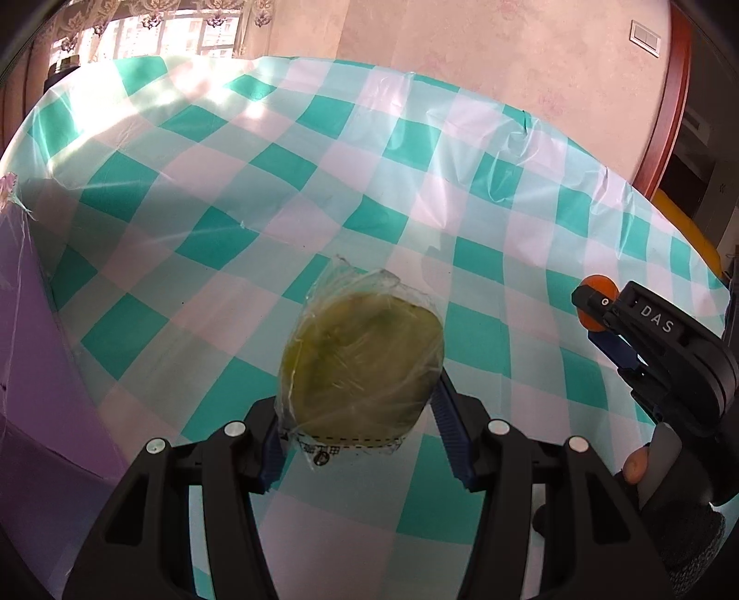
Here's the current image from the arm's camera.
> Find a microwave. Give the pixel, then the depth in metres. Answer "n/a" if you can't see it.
n/a
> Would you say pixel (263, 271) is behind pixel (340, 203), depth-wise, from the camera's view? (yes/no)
No
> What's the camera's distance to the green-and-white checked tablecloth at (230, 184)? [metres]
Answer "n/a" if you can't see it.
0.212 m
